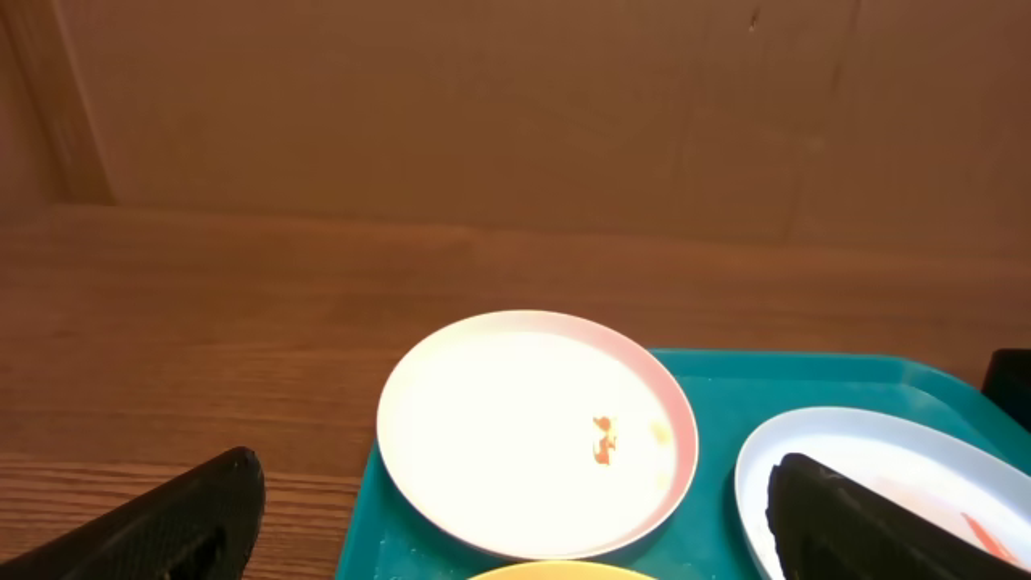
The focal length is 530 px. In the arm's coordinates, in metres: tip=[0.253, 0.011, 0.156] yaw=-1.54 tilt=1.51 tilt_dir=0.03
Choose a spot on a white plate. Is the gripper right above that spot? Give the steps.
White plate: pixel (532, 427)
Spot straight below the gripper: below the image
Error right in the image ≈ 0.019 m
Error up in the image ≈ 0.175 m
Image right, in the arm's axes = (cos(yaw), sin(yaw)) = (cos(-1.54), sin(-1.54)) = (0.031, -1.000)
Image up, in the arm's axes = (-sin(yaw), cos(yaw)) = (1.000, 0.031)
Move = error right × image right + error up × image up = 0.019 × (0.031, -1.000) + 0.175 × (1.000, 0.031) = (0.176, -0.014) m
Goal = tip + move = (0.253, 0.011) + (0.176, -0.014) = (0.429, -0.003) m
Length of the move = √(0.176² + (-0.014)²) = 0.177 m
Lined up (within 0.02 m)? 0.177 ≥ 0.02, so no
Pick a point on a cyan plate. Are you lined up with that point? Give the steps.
Cyan plate: pixel (878, 458)
Spot straight below the gripper: below the image
Error right in the image ≈ 0.235 m
Error up in the image ≈ 0.164 m
Image right, in the arm's axes = (cos(yaw), sin(yaw)) = (cos(-1.54), sin(-1.54)) = (0.031, -1.000)
Image up, in the arm's axes = (-sin(yaw), cos(yaw)) = (1.000, 0.031)
Move = error right × image right + error up × image up = 0.235 × (0.031, -1.000) + 0.164 × (1.000, 0.031) = (0.171, -0.230) m
Goal = tip + move = (0.253, 0.011) + (0.171, -0.230) = (0.424, -0.219) m
Length of the move = √(0.171² + (-0.230)²) = 0.287 m
Lined up (within 0.02 m)? 0.287 ≥ 0.02, so no
